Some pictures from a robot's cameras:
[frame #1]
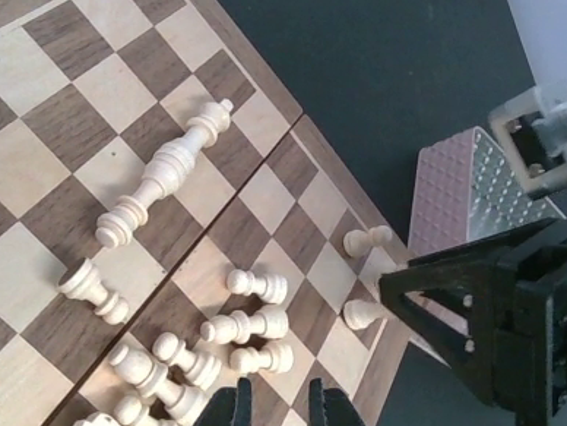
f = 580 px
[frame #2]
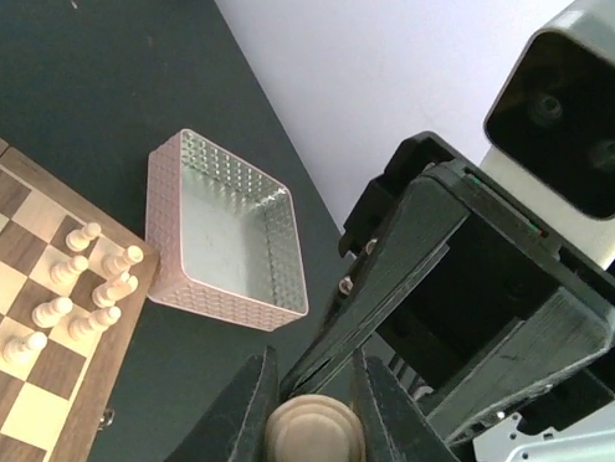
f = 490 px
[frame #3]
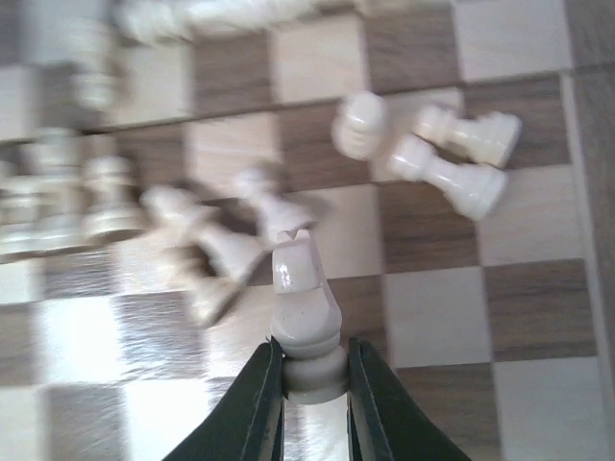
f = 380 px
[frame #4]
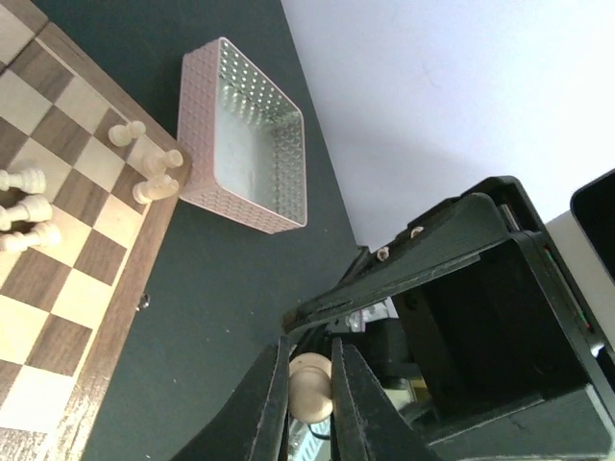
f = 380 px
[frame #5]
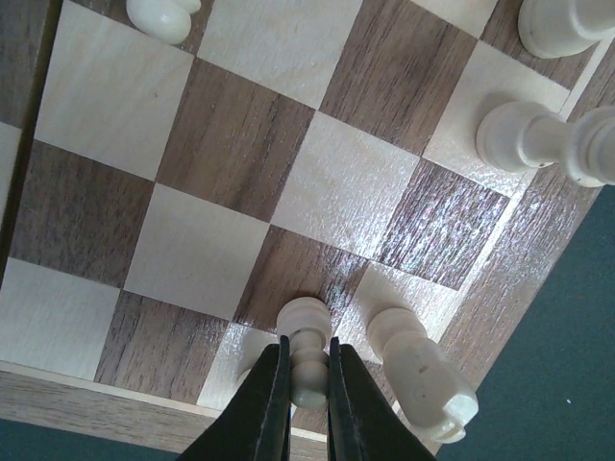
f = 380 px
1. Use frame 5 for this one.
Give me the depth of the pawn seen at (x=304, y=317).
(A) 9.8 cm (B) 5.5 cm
A
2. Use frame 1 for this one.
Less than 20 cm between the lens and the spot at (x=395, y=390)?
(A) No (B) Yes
A
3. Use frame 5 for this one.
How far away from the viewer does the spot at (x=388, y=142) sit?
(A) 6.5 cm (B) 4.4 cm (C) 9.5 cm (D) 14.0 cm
C
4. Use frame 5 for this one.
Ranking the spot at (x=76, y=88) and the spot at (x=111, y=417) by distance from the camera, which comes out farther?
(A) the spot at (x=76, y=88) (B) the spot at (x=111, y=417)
B
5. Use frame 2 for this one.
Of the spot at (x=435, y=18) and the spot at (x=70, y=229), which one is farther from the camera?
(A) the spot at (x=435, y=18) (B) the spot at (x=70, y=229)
A
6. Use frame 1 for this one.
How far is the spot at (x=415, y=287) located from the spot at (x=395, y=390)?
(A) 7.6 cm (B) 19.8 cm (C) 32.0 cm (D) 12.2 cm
D
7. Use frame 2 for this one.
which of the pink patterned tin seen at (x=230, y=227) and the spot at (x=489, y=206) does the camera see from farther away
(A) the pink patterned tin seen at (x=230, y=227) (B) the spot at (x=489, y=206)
A
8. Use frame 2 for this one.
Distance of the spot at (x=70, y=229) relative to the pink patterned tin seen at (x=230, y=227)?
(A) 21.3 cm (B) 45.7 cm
A
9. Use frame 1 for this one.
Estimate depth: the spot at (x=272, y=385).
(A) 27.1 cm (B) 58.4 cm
A
